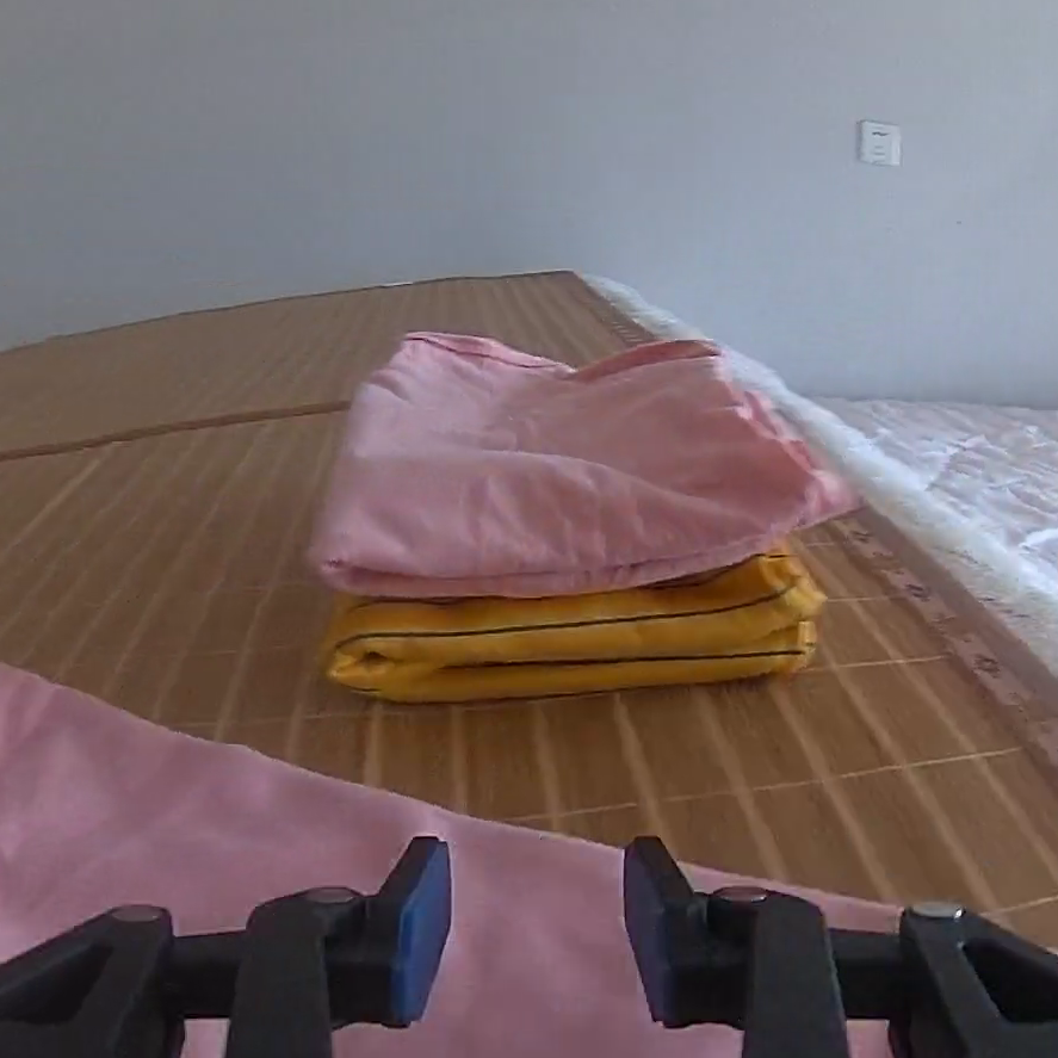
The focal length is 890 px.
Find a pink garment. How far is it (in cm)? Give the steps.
Position in the image: (505, 471)
Edges: (336, 465), (817, 465)
Apparent size = 817 − 336 = 481 px
Real size ≈ 16.4 cm
Distance from the camera = focal length × real size / apparent size = 890 × 16.4 / 481 = 30.3 cm
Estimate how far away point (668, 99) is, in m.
1.422
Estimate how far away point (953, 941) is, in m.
0.083
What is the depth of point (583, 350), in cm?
87.3
